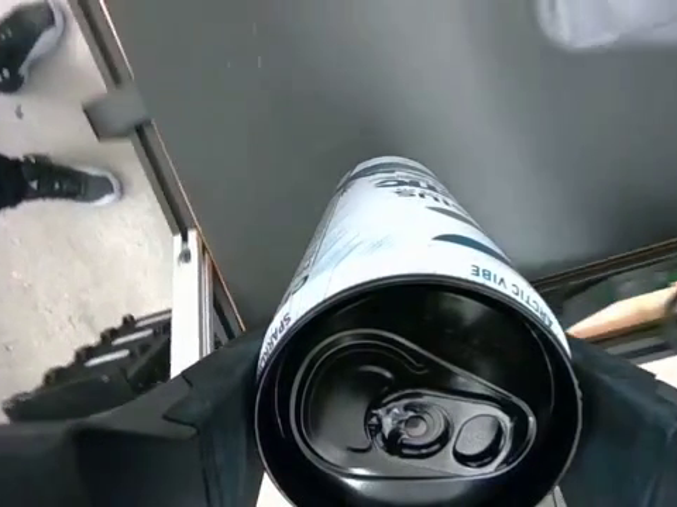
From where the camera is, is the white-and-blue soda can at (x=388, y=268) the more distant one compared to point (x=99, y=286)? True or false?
False.
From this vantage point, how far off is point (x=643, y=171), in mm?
287 mm.
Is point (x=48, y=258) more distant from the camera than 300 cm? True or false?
False.
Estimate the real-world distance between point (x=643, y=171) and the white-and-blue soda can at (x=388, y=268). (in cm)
29.3 cm.
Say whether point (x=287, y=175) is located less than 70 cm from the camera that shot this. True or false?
True.
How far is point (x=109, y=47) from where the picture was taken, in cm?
30.9 cm.
